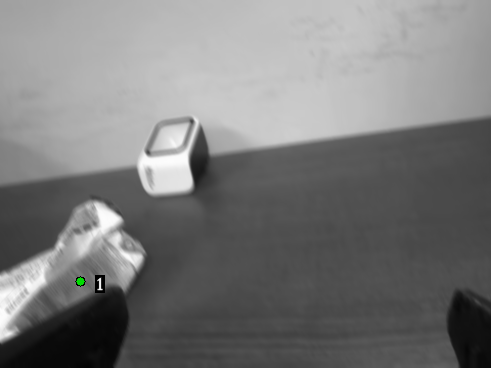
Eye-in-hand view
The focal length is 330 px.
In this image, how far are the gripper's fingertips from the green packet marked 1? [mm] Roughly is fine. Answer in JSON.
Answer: {"value_mm": 295}
